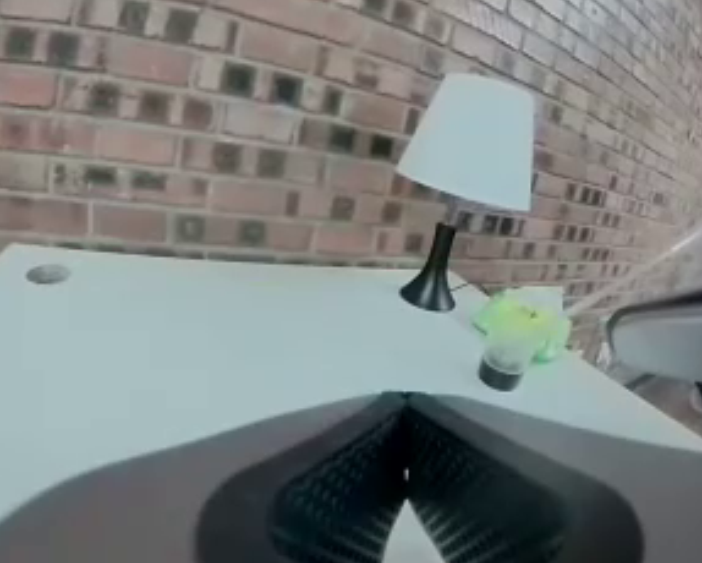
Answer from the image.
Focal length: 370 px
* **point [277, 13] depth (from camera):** 46.2 cm
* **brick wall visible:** yes
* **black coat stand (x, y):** black coat stand not visible
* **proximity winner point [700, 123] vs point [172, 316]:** point [172, 316]
